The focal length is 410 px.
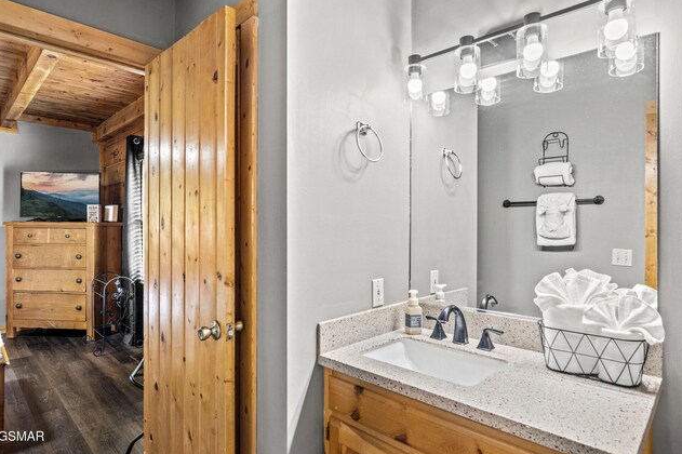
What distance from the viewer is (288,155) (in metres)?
1.45

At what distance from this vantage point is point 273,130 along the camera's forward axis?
4.91 ft

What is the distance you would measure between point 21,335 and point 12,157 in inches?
86.5

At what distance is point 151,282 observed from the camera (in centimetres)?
201

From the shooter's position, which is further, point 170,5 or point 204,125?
point 170,5

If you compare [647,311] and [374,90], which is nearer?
[647,311]

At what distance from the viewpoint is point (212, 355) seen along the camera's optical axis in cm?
155

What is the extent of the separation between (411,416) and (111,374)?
347cm

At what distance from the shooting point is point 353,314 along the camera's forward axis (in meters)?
1.68

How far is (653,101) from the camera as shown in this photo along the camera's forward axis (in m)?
1.31

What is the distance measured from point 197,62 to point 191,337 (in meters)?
1.11

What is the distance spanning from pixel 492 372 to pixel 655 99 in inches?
40.5

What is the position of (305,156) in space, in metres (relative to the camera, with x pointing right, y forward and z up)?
(-0.13, 1.51, 0.26)

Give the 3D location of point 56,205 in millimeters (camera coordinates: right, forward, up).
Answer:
(-3621, 5281, 269)

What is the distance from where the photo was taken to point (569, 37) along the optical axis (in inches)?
59.1

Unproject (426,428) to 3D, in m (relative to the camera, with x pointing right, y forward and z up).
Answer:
(0.25, 1.21, -0.59)

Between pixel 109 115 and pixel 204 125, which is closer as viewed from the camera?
pixel 204 125

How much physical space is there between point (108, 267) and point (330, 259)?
4735 mm

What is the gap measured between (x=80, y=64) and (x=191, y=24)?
2.15 m

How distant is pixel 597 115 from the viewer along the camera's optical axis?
1435 millimetres

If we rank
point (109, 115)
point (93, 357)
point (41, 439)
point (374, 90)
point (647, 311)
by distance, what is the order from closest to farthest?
point (647, 311)
point (374, 90)
point (41, 439)
point (93, 357)
point (109, 115)

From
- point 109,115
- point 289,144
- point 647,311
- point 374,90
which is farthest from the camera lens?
point 109,115

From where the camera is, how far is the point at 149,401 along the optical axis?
2052 millimetres
